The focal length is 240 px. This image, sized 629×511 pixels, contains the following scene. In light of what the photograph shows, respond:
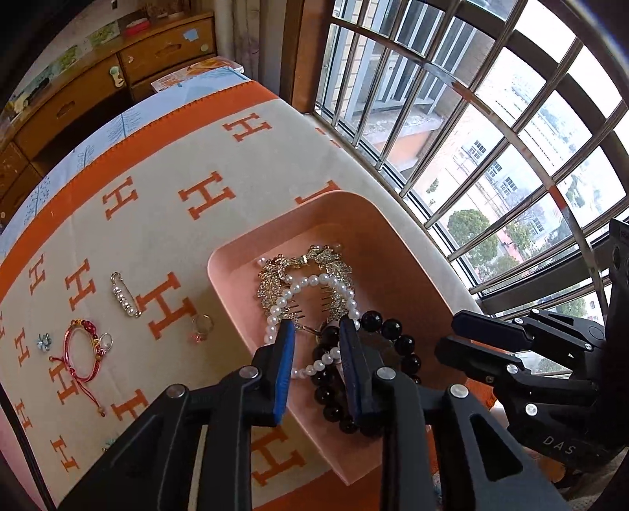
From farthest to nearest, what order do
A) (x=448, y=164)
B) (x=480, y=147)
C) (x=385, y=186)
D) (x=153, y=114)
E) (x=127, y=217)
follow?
(x=385, y=186) → (x=448, y=164) → (x=480, y=147) → (x=153, y=114) → (x=127, y=217)

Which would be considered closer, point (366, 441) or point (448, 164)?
point (366, 441)

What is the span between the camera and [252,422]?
65mm

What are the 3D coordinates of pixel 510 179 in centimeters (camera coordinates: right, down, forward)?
(40.0, -17.8, 34.5)

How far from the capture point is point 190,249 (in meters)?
0.193

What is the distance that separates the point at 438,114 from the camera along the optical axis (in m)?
0.423

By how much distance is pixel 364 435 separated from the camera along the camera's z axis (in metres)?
0.155

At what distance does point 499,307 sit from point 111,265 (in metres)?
0.804

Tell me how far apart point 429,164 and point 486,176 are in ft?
0.540

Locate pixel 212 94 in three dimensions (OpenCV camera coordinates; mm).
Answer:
(-152, -260, 273)

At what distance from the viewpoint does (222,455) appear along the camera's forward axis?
0.141 feet

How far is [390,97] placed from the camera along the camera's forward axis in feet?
1.717

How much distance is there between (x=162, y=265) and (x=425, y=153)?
617 millimetres

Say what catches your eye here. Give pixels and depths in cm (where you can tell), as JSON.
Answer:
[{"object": "ring", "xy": [201, 324]}, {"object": "black bead bracelet", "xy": [397, 338]}, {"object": "pink tray", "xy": [393, 252], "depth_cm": 17.9}]

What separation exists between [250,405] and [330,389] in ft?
0.345

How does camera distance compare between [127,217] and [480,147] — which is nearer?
[127,217]

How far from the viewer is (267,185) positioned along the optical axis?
224mm

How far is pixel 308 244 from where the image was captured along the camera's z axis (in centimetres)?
20.5
